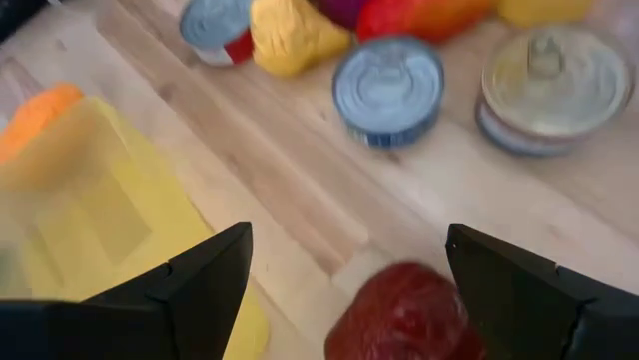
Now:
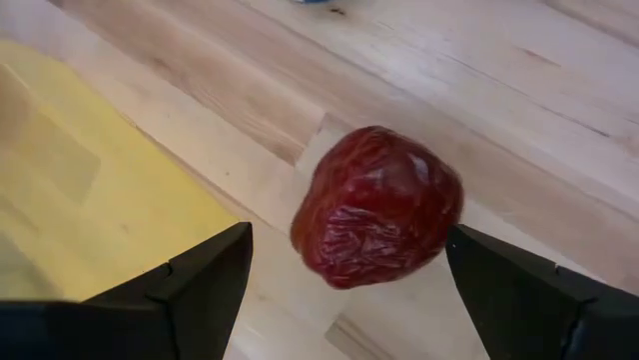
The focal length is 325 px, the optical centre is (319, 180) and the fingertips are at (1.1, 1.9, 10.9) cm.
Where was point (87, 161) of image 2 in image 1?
[139, 230]
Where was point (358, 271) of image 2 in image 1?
out of view
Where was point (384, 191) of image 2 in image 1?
[429, 324]
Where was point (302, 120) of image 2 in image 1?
[347, 239]
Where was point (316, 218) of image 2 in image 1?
[359, 336]
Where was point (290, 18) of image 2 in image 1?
[352, 152]
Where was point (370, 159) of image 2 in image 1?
[418, 292]
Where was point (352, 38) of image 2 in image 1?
[403, 181]
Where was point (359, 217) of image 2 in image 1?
[403, 344]
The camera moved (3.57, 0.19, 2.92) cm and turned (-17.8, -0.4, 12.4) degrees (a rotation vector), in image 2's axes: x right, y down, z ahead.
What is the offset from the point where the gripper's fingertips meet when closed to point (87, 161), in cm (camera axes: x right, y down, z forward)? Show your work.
Match in image 1: (139, 230)
Lens distortion: small
Corrected for the turn = (139, 230) rotated by (17.8, 0.4, -12.4) degrees = (149, 166)
Parallax in x = 149 − 87 = 62 px
Pixels from centre = 149 − 319 = -170 px
Depth = (focal length × move right − pixels from centre × move ahead) / parallax = (325 × 3.57 − (-170) × 2.92) / 62 = (1160.25 − (-496.4)) / 62 = 1656.65 / 62 = 26.7 cm
Right of the camera ≈ -19.3 cm
Down from the camera ≈ -1.6 cm
Offset = (right, down, depth) − fingertips = (-19.3, -1.6, 26.7) − (1.1, 1.9, 10.9) = (-20.4, -3.5, 15.8) cm
Would closing now pinch that exact spot? no
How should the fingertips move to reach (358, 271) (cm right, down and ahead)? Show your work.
Match in image 1: out of view, so can't triangulate
Estimated depth ≈ 15.6 cm
Right of the camera = (x − centre x) × depth / focal length = (358 − 319) × 15.6 / 325 = 1.9 cm
Down from the camera = (y − centre y) × depth / focal length = (271 − 180) × 15.6 / 325 = 4.4 cm
Offset = (right, down, depth) − fingertips = (1.9, 4.4, 15.6) − (1.1, 1.9, 10.9) = (0.8, 2.5, 4.7) cm
Would closing now pinch that exact spot? no
